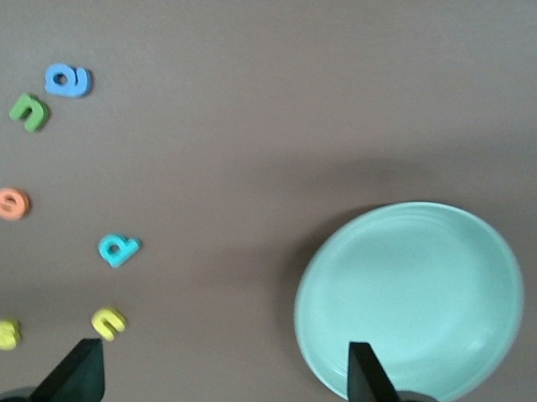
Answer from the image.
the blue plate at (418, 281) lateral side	right
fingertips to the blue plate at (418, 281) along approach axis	21 cm
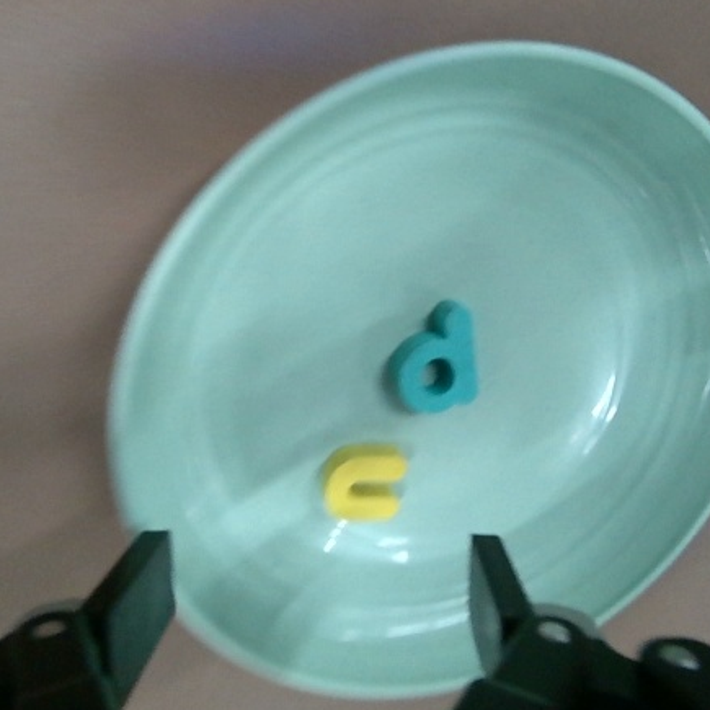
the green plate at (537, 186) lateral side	right
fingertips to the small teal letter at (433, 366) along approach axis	3 cm
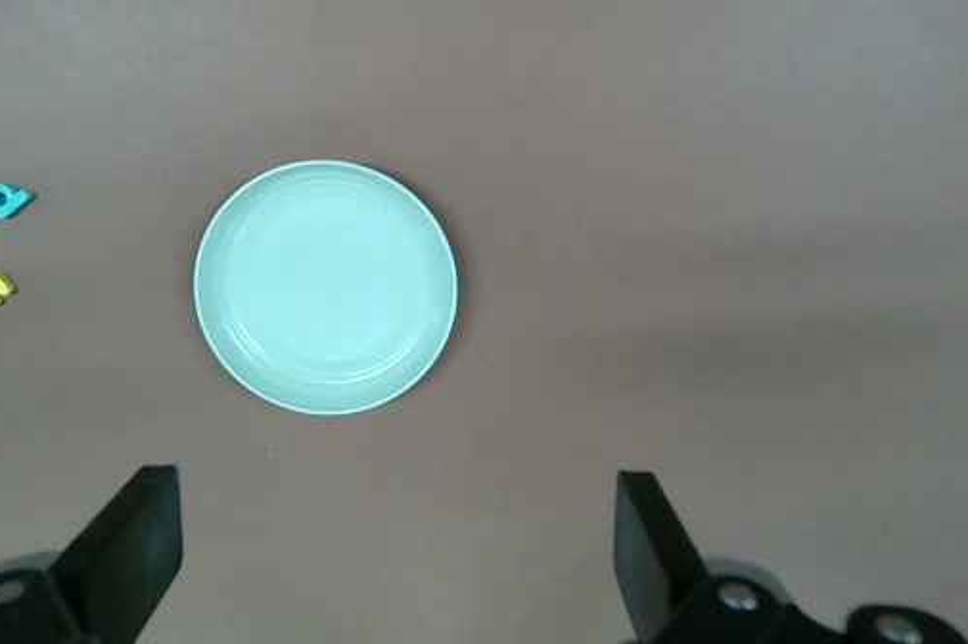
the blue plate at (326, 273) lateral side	left
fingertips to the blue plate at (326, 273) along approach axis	42 cm
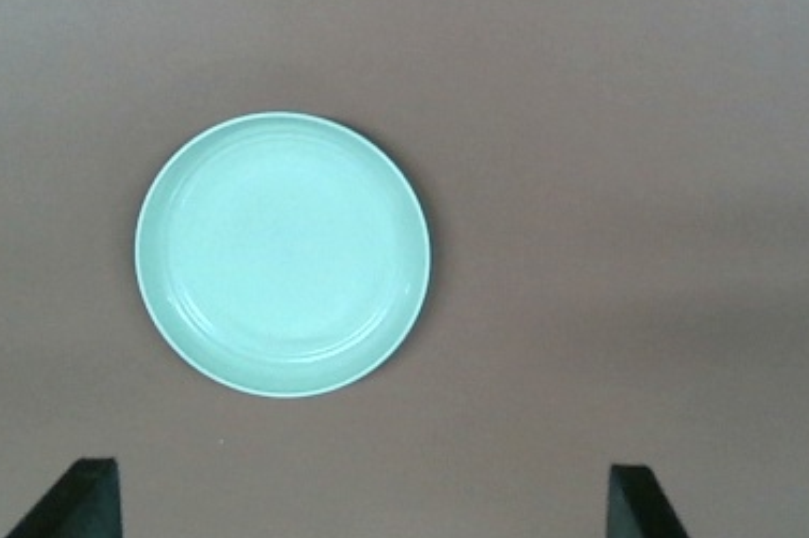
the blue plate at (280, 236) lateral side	left
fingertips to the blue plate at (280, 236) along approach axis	42 cm
